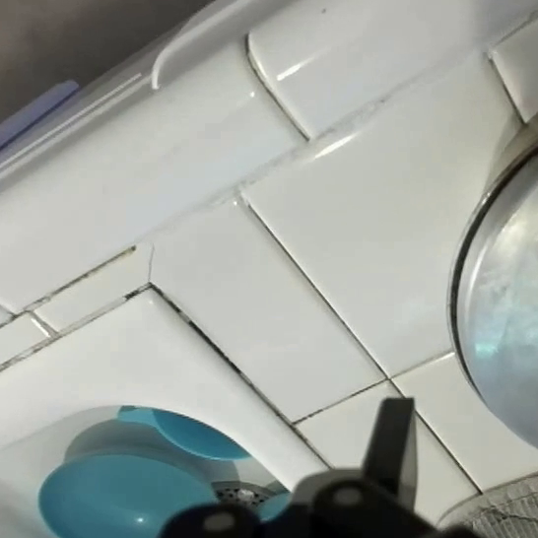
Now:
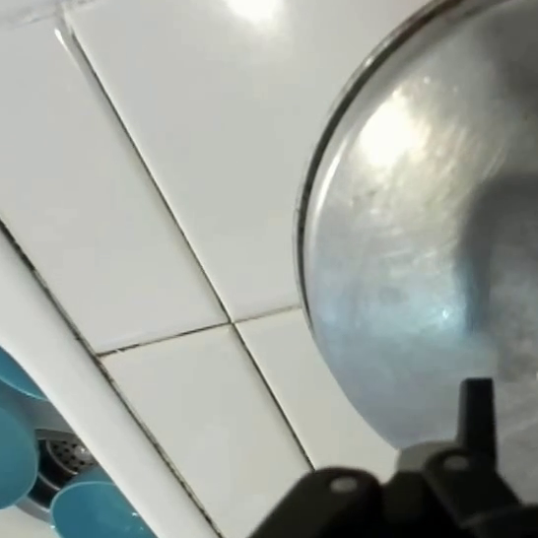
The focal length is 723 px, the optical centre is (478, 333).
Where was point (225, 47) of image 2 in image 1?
[356, 188]
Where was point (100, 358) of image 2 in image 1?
[296, 425]
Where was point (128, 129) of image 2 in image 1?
[295, 259]
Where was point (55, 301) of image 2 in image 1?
[257, 391]
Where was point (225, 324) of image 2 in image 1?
[383, 381]
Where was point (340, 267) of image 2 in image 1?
[488, 339]
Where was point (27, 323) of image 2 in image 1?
[240, 412]
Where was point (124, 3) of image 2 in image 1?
[282, 176]
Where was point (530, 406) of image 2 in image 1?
out of view
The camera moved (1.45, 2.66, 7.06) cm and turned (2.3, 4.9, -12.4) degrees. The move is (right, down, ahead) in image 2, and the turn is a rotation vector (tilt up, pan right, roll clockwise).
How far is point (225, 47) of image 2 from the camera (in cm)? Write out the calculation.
Match in image 1: (356, 188)
Lens distortion: small
Without the rotation = (356, 188) rotated by (-2.3, -4.9, 12.4) degrees = (324, 186)
Parallax in y = 186 - 47 = 139 px
Pixels from centre = 186 - 333 = -147 px
Depth = (focal length × move down - pixels from centre × move ahead) / parallax = (723 × 2.66 - (-147) × 7.06) / 139 = (1923.18 - (-1037.82)) / 139 = 2961 / 139 = 21.3 cm
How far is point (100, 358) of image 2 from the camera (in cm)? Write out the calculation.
Match in image 1: (296, 425)
Lens distortion: small
Without the rotation = (296, 425) rotated by (-2.3, -4.9, 12.4) degrees = (209, 408)
Parallax in x = 209 - 100 = 109 px
Pixels from centre = 209 - 478 = -269 px
Depth = (focal length × move right - pixels from centre × move ahead) / parallax = (723 × 1.45 - (-269) × 7.06) / 109 = (1048.35 - (-1899.14)) / 109 = 2947.49 / 109 = 27.0 cm
